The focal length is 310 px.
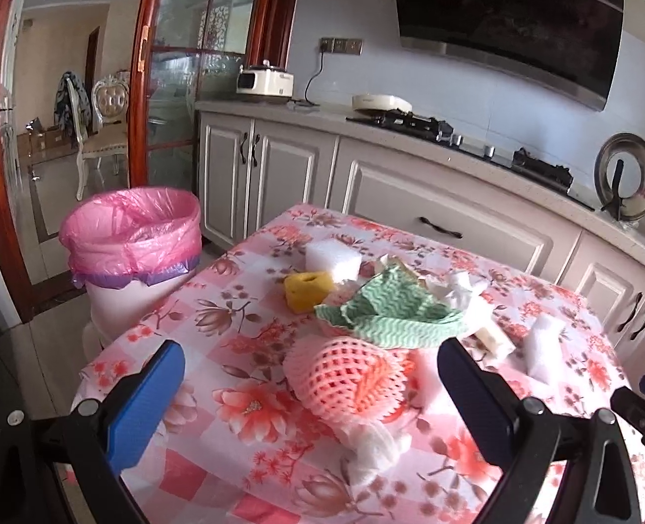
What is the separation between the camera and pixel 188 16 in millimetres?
1004

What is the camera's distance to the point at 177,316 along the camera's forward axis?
352 millimetres

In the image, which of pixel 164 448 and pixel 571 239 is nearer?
pixel 164 448

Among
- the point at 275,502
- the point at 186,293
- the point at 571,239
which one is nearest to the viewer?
the point at 275,502

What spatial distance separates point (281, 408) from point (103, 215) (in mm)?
472

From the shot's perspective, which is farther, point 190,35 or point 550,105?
point 190,35

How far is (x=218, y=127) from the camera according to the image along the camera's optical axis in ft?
3.814

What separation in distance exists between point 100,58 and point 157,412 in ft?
17.637

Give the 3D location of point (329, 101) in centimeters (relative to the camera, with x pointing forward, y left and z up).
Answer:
(143.0, -4.0, 83.2)

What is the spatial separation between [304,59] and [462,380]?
1750 mm

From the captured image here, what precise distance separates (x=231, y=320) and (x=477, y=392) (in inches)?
12.98

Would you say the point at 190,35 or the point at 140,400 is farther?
the point at 190,35

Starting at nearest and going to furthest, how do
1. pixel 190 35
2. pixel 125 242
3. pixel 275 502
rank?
pixel 275 502 < pixel 125 242 < pixel 190 35

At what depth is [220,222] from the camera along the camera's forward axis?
138.0 centimetres

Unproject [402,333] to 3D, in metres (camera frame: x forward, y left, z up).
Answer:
(0.257, -0.070, -0.062)

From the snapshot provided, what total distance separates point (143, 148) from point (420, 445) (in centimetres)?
147.0

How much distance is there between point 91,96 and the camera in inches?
87.81

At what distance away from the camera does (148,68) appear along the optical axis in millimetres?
984

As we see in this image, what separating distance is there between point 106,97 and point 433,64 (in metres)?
3.304

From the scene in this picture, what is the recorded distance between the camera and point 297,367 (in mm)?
267

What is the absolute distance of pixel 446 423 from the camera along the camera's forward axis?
0.902 feet

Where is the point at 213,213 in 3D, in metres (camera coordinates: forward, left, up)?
(1.392, 0.521, 0.232)

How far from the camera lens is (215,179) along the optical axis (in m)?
1.292
